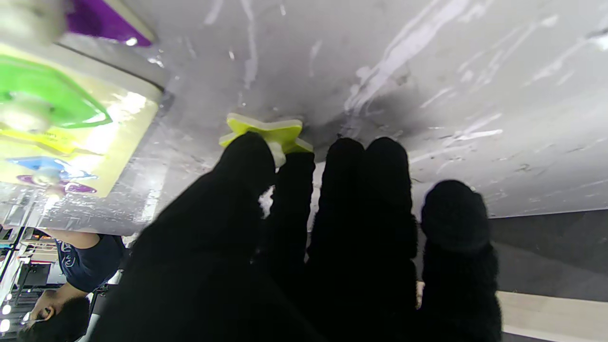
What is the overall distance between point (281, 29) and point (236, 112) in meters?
0.045

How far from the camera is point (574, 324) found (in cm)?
23.0

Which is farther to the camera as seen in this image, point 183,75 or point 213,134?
point 213,134

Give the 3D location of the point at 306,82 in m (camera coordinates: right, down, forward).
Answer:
(0.000, -0.027, 0.084)

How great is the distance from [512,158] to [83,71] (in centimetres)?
18.4

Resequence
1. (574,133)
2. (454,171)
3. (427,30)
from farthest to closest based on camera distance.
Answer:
(454,171)
(574,133)
(427,30)

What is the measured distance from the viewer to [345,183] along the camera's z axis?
10.2 centimetres

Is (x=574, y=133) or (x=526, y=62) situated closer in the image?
(x=526, y=62)

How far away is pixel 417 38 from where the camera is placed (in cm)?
6.6

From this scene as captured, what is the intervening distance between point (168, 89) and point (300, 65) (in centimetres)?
4.8

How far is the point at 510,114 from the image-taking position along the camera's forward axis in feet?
0.314

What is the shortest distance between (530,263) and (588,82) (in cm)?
26.4

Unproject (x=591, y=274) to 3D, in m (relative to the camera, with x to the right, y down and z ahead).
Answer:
(0.259, 0.098, 0.230)

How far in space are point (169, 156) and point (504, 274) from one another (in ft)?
1.115

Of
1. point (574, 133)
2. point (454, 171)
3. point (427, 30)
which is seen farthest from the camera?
point (454, 171)

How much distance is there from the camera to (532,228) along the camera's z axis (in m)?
0.267

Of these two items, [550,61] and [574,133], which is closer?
[550,61]

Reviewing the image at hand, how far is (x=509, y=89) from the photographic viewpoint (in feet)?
0.271

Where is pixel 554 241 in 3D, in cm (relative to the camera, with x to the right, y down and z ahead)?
(24.5, 7.3, 25.2)

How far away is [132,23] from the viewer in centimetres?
6.4

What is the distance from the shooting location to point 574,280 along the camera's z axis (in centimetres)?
23.7

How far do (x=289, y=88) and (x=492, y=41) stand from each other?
0.190 feet

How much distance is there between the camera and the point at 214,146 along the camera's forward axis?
0.134 metres
